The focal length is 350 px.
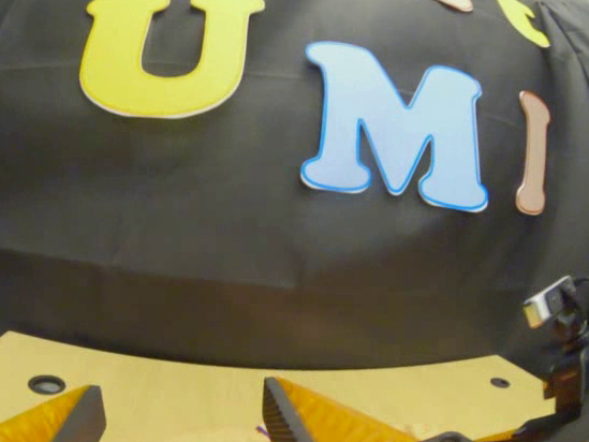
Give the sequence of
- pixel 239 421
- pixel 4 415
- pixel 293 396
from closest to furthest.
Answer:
pixel 293 396
pixel 4 415
pixel 239 421

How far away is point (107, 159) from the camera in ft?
1.239

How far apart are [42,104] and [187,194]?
25.0cm

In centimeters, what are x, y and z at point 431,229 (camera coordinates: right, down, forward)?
(21.0, 1.1, 49.0)

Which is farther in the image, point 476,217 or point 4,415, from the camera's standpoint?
point 476,217

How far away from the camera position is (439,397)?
0.404m

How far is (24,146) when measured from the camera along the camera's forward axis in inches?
13.60

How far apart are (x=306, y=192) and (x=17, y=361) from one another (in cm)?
43.5

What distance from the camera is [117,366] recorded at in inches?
13.50

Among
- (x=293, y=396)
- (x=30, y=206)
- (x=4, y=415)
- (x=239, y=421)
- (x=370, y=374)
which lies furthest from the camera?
(x=370, y=374)

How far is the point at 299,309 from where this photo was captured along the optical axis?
0.463 meters

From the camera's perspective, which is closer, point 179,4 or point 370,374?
point 179,4

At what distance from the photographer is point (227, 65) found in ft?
1.270

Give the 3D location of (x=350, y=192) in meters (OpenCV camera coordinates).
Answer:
(0.075, -0.042, 0.452)

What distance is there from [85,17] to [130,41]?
0.092 meters

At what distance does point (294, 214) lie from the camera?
1.445 feet

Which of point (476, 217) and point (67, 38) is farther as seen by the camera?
point (476, 217)

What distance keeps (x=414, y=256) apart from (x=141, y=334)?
0.415m

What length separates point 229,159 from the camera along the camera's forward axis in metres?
0.412

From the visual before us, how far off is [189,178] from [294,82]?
198 mm

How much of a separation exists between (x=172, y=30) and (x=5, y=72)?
0.256 metres

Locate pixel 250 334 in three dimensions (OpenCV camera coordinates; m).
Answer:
(-0.054, 0.179, 0.454)

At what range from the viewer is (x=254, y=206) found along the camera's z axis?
1.404ft
